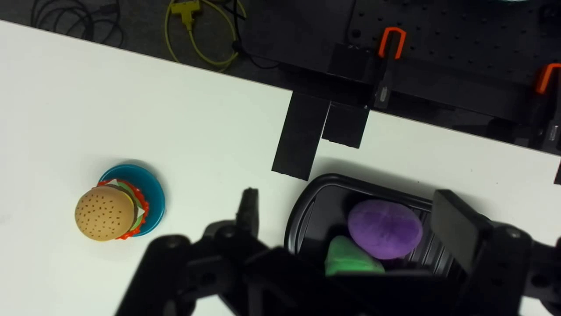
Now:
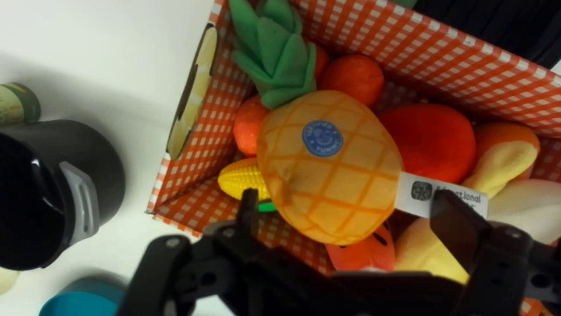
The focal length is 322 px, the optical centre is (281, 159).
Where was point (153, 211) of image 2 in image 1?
out of view
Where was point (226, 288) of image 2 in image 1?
on the gripper
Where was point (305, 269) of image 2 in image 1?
on the gripper
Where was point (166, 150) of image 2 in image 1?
out of view
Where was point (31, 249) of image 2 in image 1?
out of view
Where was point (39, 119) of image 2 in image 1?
out of view
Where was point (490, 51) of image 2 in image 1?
out of view
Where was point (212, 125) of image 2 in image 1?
out of view
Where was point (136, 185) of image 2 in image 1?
out of view
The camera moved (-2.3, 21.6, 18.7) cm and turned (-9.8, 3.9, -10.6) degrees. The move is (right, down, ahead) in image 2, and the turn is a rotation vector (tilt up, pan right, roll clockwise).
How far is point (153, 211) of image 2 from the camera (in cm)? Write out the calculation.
Match in image 1: out of view, so can't triangulate
Estimated depth ≈ 20.8 cm
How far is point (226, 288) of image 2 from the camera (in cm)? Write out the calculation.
Match in image 1: it moves with the camera, so can't triangulate
Estimated depth ≈ 11.7 cm
